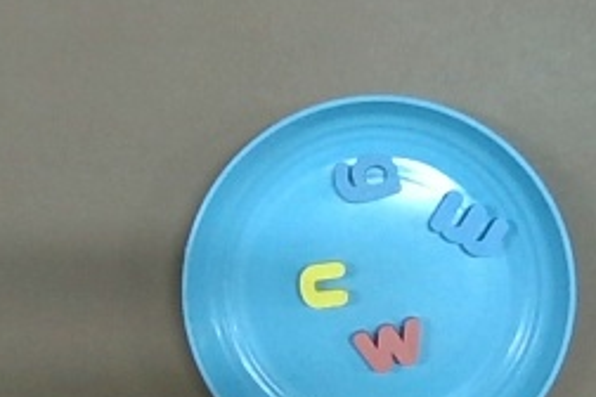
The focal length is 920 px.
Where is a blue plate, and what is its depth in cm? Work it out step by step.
Pixel: (379, 280)
Edge pixels: (183, 290), (575, 290)
Apparent span = 575 − 183 = 392 px
Physical span ≈ 19.7 cm
Distance from the camera = focal length × physical span / apparent span = 920 × 19.7 / 392 = 46.2 cm
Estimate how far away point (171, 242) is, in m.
0.48
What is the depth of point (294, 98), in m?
0.48
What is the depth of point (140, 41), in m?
0.48
